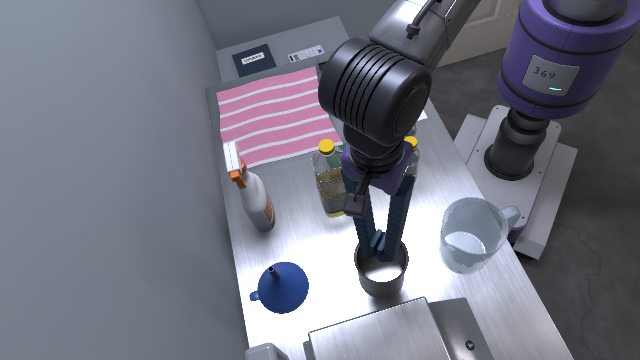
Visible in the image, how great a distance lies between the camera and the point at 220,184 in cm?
110.5

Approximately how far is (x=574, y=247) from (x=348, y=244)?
1.313 meters

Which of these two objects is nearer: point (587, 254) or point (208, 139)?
point (208, 139)

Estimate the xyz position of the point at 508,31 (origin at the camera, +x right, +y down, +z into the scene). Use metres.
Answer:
(1.022, -0.805, 2.308)

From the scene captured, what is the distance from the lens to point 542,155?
1772mm

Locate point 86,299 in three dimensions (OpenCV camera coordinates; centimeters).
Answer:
(-20.6, 10.5, 37.5)

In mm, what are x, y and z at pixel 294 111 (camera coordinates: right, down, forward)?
(-71, -192, 1193)

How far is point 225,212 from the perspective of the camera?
1064 millimetres

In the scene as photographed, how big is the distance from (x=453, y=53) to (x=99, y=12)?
2.068 metres

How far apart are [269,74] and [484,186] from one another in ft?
3.276

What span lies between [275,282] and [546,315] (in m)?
0.545

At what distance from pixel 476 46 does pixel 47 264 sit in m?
2.408

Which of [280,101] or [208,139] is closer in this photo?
[208,139]

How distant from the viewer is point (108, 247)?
0.440 meters

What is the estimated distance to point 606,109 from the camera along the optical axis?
2127 mm

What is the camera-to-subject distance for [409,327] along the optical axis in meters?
0.766

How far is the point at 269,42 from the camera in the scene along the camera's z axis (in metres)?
1.798

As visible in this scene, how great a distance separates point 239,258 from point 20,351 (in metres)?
0.707

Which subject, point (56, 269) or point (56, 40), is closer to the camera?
point (56, 269)

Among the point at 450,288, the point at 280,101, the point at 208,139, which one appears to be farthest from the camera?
the point at 280,101

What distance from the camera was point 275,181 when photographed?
3.556 ft

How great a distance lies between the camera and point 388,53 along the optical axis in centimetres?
40.0

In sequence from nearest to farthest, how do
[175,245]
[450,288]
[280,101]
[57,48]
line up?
[57,48]
[175,245]
[450,288]
[280,101]
